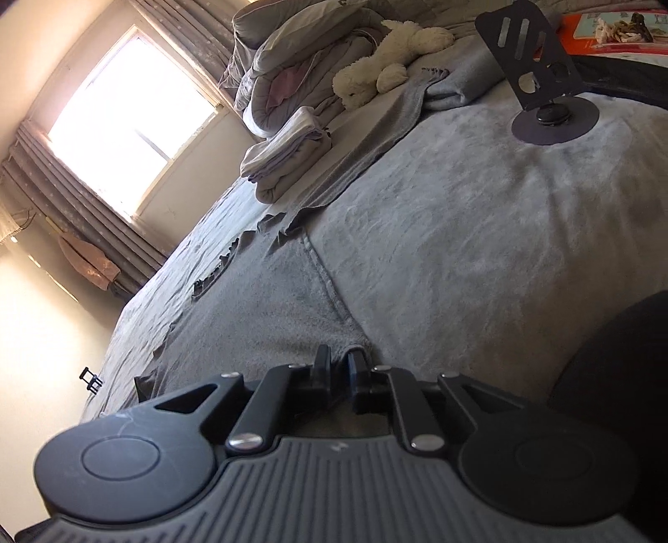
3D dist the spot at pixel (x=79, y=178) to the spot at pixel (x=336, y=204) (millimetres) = 2970
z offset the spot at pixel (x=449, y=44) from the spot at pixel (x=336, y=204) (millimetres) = 132
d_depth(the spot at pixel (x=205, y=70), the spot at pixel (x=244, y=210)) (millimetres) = 1186
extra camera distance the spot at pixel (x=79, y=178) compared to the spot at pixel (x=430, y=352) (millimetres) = 1841
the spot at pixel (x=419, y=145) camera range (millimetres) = 331
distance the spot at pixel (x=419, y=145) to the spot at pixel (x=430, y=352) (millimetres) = 265
